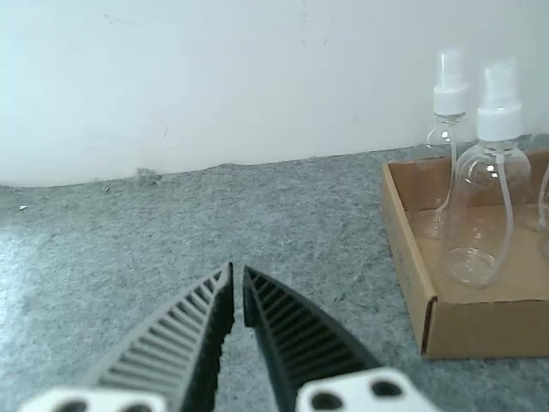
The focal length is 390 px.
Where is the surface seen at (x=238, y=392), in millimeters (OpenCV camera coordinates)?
(-22, 135, 283)

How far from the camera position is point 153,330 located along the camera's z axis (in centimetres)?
9.5

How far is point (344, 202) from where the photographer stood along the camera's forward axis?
47.9 centimetres

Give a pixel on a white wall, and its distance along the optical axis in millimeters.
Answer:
[214,77], 537 millimeters

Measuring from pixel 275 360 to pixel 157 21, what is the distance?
0.51 m

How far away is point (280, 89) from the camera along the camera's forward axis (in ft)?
1.77

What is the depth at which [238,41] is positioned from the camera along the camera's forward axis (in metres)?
0.51

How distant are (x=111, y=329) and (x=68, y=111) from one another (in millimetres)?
361

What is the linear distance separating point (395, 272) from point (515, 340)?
126 mm

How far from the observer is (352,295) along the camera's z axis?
0.37m

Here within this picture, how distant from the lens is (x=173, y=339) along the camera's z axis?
0.298 feet

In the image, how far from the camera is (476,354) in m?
0.28

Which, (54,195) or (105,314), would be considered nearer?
(105,314)

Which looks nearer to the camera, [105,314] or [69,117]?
[105,314]

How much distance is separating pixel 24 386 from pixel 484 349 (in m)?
0.36

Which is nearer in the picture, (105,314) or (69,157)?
(105,314)

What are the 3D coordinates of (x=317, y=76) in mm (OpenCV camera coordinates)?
(66, -172, 524)

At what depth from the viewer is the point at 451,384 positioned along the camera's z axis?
0.27 metres
